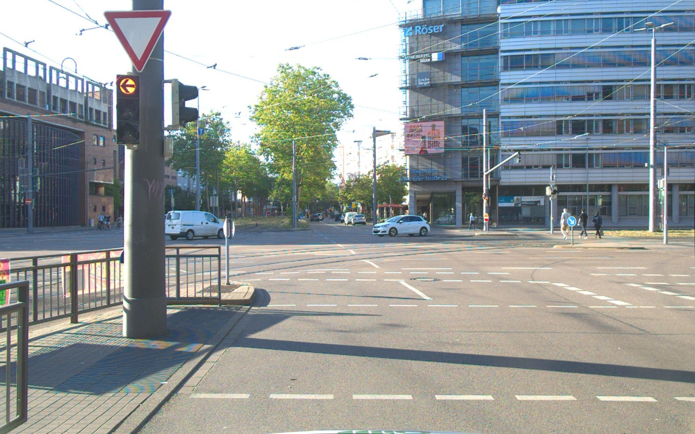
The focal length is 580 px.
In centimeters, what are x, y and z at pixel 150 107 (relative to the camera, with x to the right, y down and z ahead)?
(-255, -127, 733)

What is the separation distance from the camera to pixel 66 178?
242ft

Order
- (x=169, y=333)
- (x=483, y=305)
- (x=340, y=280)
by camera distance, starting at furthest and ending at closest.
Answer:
1. (x=340, y=280)
2. (x=483, y=305)
3. (x=169, y=333)

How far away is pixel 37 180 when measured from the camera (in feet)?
197

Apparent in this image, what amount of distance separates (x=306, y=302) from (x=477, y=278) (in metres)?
5.57

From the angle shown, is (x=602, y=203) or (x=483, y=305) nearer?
(x=483, y=305)

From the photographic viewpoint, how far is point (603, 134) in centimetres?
5913

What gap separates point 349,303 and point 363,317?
155cm

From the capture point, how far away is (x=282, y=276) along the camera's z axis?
15.1m

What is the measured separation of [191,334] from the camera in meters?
7.56

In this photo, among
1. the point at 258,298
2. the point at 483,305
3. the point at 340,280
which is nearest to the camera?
the point at 483,305

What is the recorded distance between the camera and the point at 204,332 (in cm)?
765

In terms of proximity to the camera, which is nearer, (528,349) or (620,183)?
(528,349)

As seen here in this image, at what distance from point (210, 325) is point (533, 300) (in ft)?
19.4

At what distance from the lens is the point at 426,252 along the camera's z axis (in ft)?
79.2

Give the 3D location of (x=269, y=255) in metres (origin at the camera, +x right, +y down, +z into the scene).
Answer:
(-3.25, 1.56, 22.65)

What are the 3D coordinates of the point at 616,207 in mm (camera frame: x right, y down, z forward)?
(26791, -632, 59516)

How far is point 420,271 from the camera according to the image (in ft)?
52.4

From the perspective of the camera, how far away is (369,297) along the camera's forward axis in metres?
11.1

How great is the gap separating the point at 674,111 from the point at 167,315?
6217cm

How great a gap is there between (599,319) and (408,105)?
56.6 meters

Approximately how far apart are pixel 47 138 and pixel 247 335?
238 ft

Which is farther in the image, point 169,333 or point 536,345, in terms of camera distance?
point 169,333
